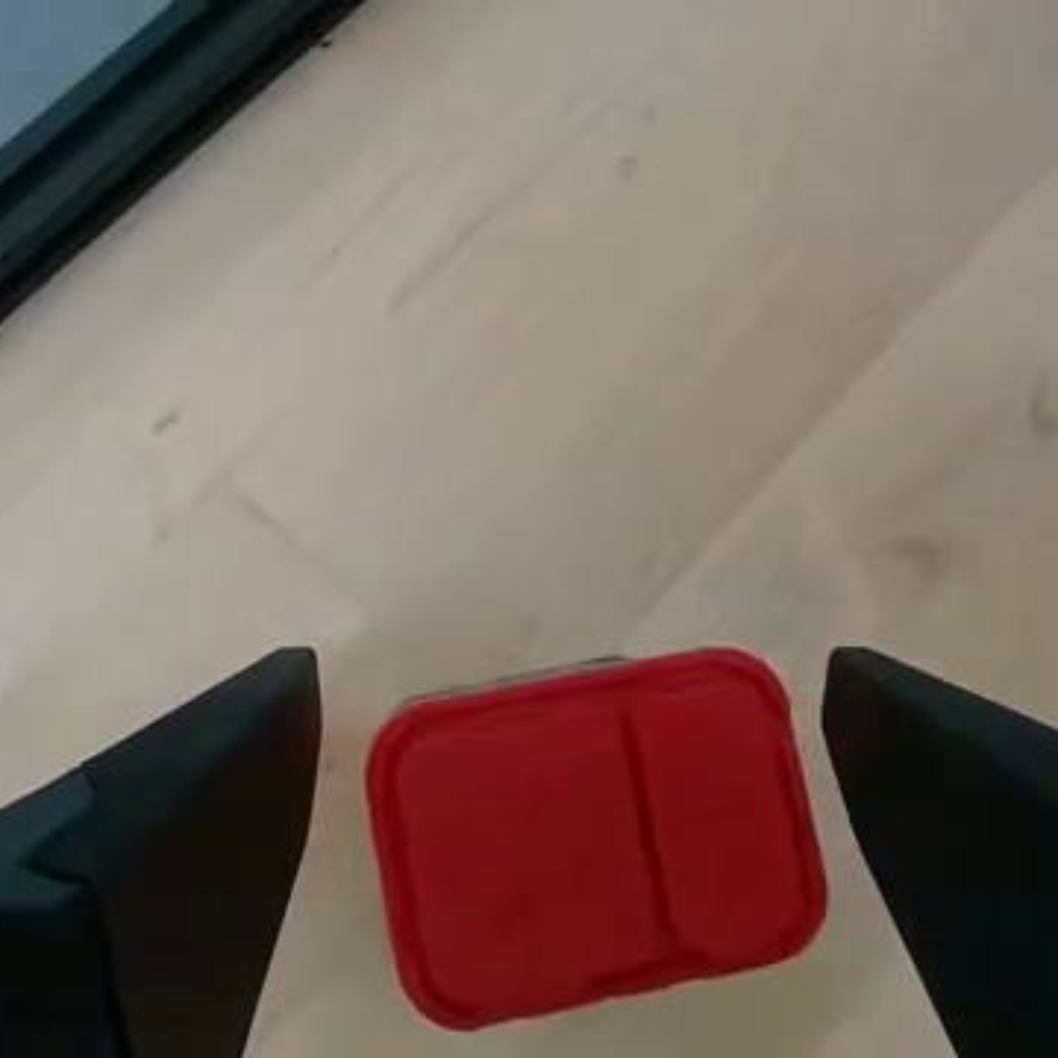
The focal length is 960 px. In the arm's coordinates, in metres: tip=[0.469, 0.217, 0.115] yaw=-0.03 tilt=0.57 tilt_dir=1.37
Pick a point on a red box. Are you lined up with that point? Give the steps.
Red box: at (586, 794)
Spot straight below the gripper: (529, 712)
Gap right in the image ≈ 0.008 m
Gap up in the image ≈ -0.012 m
Image right, in the arm's axes = (cos(yaw), sin(yaw)) = (cos(-0.03), sin(-0.03)) = (1.000, -0.030)
Image up, in the arm's axes = (-sin(yaw), cos(yaw)) = (0.030, 1.000)
Move = gap right * image right + gap up * image up = 0.008 * (1.000, -0.030) + (-0.012) * (0.030, 1.000) = (0.008, -0.012) m
Goal = tip + move = (0.469, 0.217) + (0.008, -0.012) = (0.477, 0.205) m
Distance to move = sqrt(0.008^2 + (-0.012)^2) = 0.014 m
Lined up (within 0.02 m)? 0.014 < 0.02, so yes
